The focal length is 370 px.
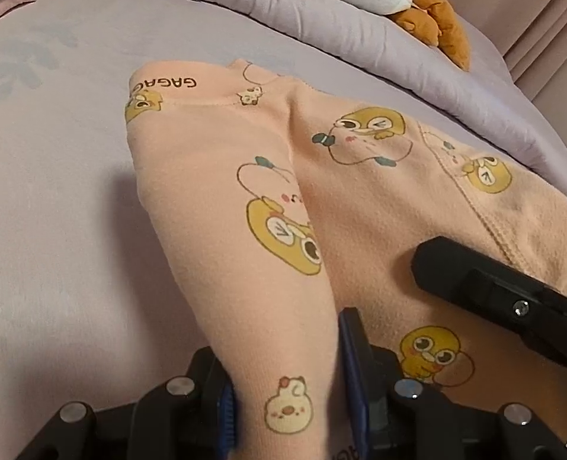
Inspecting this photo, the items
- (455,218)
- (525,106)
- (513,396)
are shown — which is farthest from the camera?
(525,106)

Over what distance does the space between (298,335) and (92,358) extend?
0.407ft

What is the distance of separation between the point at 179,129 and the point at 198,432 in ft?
0.327

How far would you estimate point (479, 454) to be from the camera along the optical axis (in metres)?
0.060

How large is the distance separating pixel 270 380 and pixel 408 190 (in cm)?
8.6

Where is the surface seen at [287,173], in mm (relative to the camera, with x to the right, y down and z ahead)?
(1, -21, 132)

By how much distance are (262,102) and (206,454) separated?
0.454 feet

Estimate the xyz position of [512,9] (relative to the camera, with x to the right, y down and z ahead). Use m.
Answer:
(0.920, -0.904, 1.052)

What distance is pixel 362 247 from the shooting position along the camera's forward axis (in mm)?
125

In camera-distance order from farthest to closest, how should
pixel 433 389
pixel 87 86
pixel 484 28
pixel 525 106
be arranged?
pixel 484 28
pixel 525 106
pixel 87 86
pixel 433 389

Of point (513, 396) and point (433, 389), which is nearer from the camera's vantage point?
point (433, 389)

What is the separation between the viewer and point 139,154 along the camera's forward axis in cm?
11.7

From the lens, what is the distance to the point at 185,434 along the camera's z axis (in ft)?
0.221

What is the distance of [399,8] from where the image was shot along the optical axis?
0.595 meters

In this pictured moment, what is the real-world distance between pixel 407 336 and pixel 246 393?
0.060 meters

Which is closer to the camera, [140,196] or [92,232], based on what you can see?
[140,196]

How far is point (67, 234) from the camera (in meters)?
0.185

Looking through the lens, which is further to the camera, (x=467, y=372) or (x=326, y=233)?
(x=326, y=233)

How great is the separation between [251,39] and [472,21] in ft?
3.946

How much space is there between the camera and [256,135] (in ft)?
0.450

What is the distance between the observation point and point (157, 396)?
73 millimetres

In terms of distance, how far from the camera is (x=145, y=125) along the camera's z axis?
0.123 m

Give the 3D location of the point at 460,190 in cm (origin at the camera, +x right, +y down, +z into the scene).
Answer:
(6.7, -1.5, 12.5)
